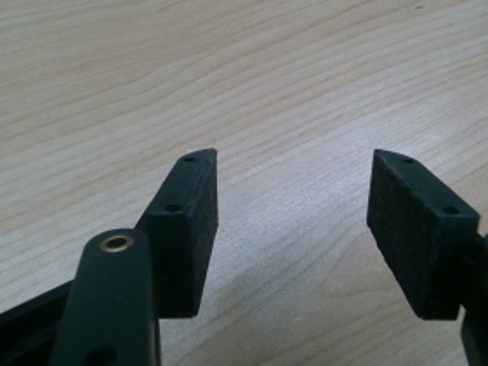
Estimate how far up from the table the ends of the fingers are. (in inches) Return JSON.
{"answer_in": 1.2}
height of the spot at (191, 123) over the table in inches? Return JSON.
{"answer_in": 0.0}
